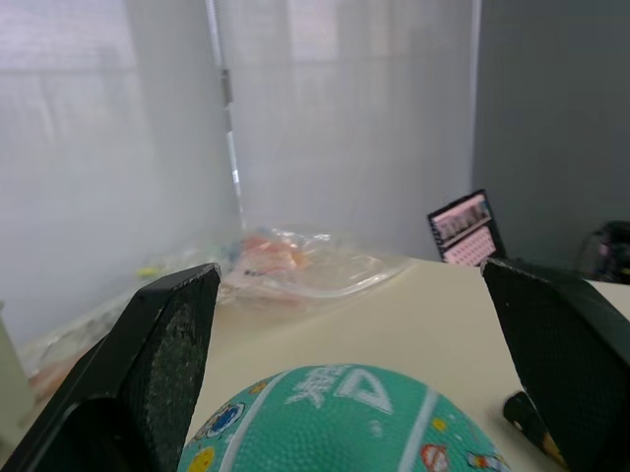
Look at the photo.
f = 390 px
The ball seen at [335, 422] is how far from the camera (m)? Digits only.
0.142
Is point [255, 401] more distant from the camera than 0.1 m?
yep
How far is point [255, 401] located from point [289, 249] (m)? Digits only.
0.527
